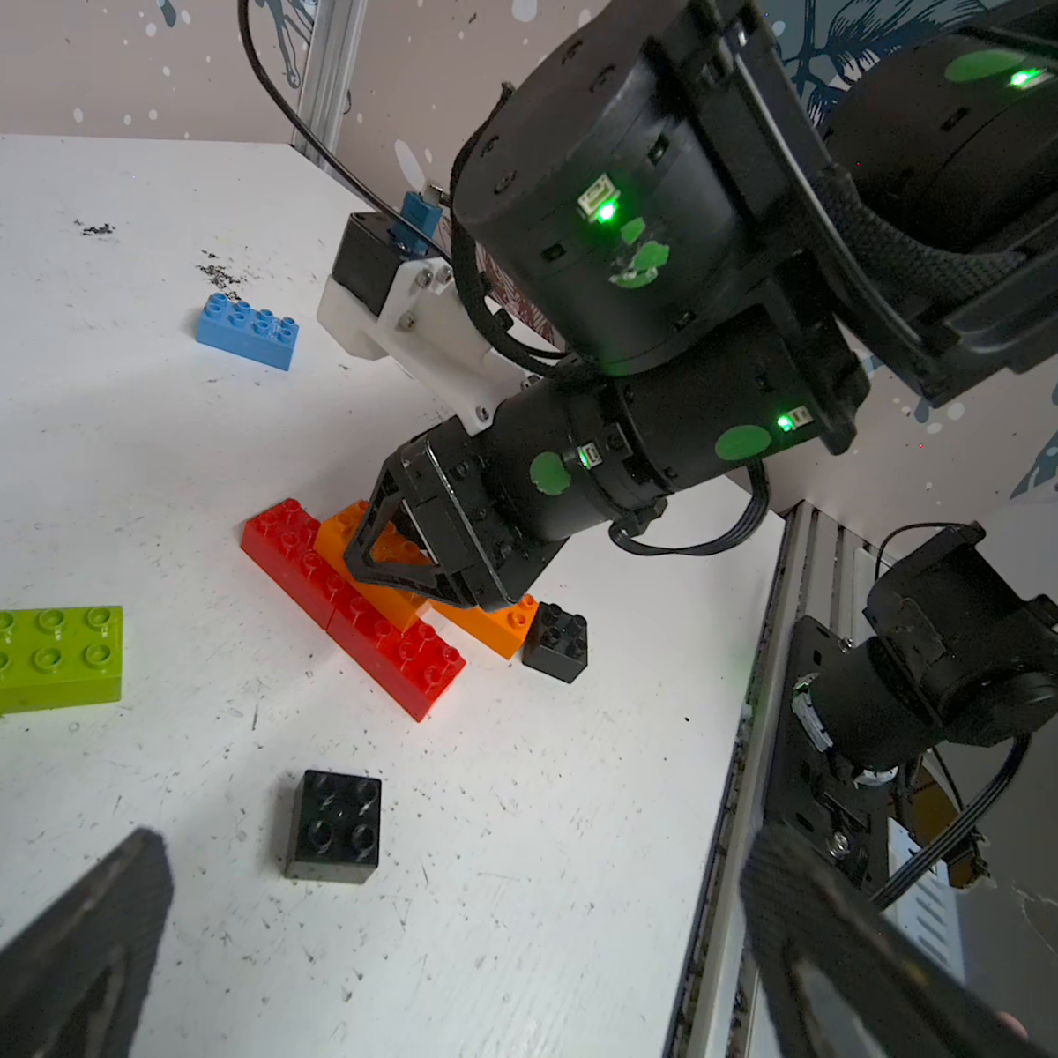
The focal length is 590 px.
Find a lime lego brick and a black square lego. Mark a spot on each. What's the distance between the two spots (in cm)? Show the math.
Lime lego brick: at (8, 659), depth ~ 21.5 cm
Black square lego: at (337, 806), depth ~ 22.9 cm
Offset across the image ~ 12.9 cm
Depth offset = 22.9 - 21.5 = 1.4 cm
Straight-line distance = sqrt(offset across the image**2 + depth offset**2) = sqrt(12.9**2 + 1.4**2) = 13.0 cm
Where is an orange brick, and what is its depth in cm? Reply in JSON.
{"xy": [337, 538], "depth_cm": 30.1}
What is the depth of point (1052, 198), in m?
0.127
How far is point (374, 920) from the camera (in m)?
0.227
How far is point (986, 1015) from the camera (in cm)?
6.0
